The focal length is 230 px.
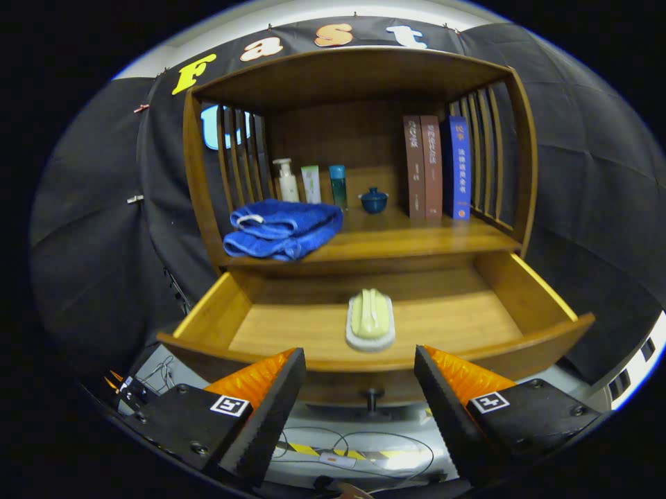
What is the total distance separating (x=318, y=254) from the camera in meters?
0.365

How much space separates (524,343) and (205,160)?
4.226ft

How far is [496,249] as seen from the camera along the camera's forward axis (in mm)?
296

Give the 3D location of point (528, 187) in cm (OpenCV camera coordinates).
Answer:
(30.6, -12.2, 24.9)

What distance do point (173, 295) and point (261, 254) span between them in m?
1.328

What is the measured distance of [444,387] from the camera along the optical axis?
0.246 ft

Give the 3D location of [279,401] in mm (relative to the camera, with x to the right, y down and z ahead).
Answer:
(-28, 80, 80)

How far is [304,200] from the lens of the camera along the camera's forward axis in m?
0.632

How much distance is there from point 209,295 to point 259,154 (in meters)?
0.464

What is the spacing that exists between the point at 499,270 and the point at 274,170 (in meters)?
0.629

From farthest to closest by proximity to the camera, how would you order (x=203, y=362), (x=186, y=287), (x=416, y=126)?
(x=186, y=287)
(x=416, y=126)
(x=203, y=362)

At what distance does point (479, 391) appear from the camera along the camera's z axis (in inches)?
2.47

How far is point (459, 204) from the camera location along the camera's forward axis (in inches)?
17.16

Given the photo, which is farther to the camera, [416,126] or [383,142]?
[383,142]

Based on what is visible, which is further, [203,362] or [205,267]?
[205,267]

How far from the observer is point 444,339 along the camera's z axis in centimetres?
28.8

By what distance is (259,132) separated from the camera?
0.557 metres
